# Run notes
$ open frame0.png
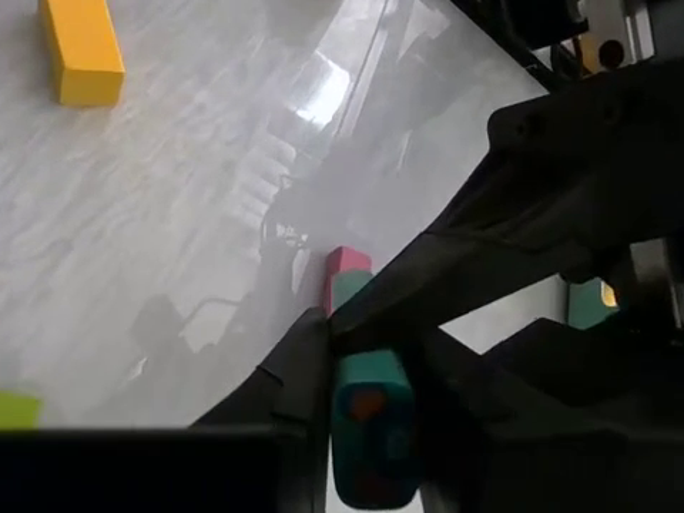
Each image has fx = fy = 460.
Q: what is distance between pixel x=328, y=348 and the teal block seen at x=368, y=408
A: 0.7 in
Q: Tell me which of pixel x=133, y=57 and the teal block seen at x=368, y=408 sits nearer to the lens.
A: the teal block seen at x=368, y=408
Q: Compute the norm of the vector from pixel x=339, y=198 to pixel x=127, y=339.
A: 6.7 in
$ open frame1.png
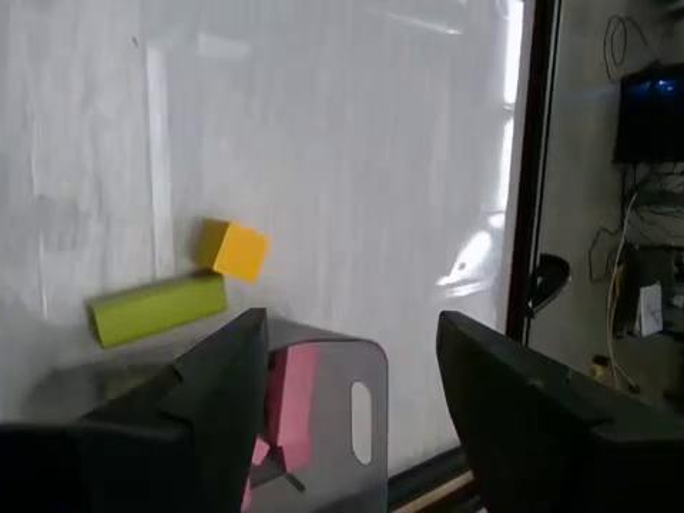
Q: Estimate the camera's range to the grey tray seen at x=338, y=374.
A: 14.5 in
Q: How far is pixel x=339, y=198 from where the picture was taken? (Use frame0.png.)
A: 12.9 in
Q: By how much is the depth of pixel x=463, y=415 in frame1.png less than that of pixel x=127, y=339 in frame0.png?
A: 4.8 in
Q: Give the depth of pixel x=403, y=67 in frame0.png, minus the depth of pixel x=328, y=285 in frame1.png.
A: 2.6 in
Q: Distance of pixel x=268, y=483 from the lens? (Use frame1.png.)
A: 13.4 in
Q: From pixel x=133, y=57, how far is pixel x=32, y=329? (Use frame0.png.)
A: 6.7 in
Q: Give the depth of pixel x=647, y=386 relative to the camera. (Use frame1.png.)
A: 127.2 in
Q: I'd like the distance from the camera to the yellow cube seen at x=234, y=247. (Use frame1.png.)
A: 10.6 in
